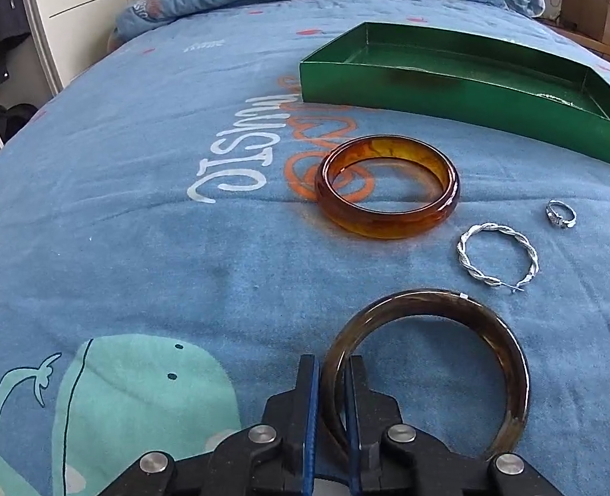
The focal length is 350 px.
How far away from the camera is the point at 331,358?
4.55 inches

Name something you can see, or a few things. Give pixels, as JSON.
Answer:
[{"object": "dark brown bangle", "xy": [494, 334]}, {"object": "amber bangle", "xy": [389, 225]}]

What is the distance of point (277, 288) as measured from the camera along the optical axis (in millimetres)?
149

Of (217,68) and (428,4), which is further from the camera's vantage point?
(428,4)

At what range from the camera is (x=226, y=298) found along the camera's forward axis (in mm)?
148

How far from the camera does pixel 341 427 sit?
0.102 m

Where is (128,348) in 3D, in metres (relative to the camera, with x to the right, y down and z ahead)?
(-0.080, 0.043, 0.138)

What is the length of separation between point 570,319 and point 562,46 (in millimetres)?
762

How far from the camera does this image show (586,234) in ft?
0.472

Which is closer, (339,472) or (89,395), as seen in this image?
(339,472)

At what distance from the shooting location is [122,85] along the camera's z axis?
0.447 m

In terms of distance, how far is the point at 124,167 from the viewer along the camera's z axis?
0.802 ft

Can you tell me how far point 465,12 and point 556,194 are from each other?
792 mm

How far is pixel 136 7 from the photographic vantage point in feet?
3.070

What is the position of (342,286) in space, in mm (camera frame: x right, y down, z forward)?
(15, 16, 145)

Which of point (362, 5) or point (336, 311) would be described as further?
point (362, 5)

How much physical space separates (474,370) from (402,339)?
0.031 meters

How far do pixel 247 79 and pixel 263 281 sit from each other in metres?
0.270
